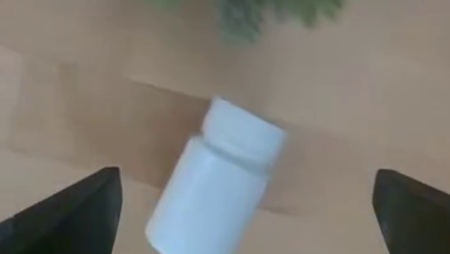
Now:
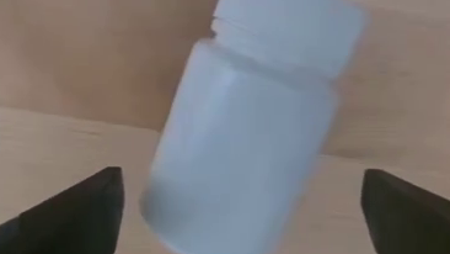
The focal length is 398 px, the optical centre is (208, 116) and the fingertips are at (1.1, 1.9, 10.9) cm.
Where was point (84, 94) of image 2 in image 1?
[111, 158]
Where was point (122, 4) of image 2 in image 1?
[143, 104]
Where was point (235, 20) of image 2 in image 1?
[216, 129]
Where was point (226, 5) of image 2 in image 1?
[211, 121]
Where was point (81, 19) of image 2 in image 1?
[116, 110]
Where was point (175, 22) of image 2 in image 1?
[174, 118]
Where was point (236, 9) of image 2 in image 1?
[217, 124]
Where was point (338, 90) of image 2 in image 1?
[269, 172]
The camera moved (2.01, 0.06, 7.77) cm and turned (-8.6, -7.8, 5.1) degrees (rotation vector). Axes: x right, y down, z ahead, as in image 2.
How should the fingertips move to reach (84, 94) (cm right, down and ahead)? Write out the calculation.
Same point in image 1: (111, 158)
Lens distortion: small
Corrected for the turn = (111, 158) rotated by (8.6, 7.8, -5.1) degrees = (169, 104)
Parallax in x = 169 - 84 = 85 px
Pixels from centre = 169 - 208 = -39 px
Depth = (focal length * move right - pixels from centre * move ahead) / parallax = (398 * 2.01 - (-39) * 7.77) / 85 = (799.98 - (-303.03)) / 85 = 1103.01 / 85 = 13.0 cm
Right of the camera = (x - centre x) * depth / focal length = (84 - 208) * 13.0 / 398 = -4.1 cm
Down from the camera = (y - centre y) * depth / focal length = (94 - 116) * 13.0 / 398 = -0.7 cm
From the fingertips = (right, down, depth) - fingertips = (-4.1, -0.7, 13.0) - (1.1, 1.9, 10.9) = (-5.2, -2.6, 2.1) cm
Is that point where the fingertips would close? no
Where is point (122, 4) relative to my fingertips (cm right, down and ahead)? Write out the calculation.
Same point in image 1: (143, 104)
Lens distortion: small
Corrected for the turn = (143, 104) rotated by (8.6, 7.8, -5.1) degrees = (194, 47)
Parallax in x = 194 - 122 = 72 px
Pixels from centre = 194 - 208 = -14 px
Depth = (focal length * move right - pixels from centre * move ahead) / parallax = (398 * 2.01 - (-14) * 7.77) / 72 = (799.98 - (-108.78)) / 72 = 908.76 / 72 = 12.6 cm
Right of the camera = (x - centre x) * depth / focal length = (122 - 208) * 12.6 / 398 = -2.7 cm
Down from the camera = (y - centre y) * depth / focal length = (4 - 116) * 12.6 / 398 = -3.5 cm
From the fingertips = (right, down, depth) - fingertips = (-2.7, -3.5, 12.6) - (1.1, 1.9, 10.9) = (-3.8, -5.4, 1.7) cm
Is that point where the fingertips would close? no
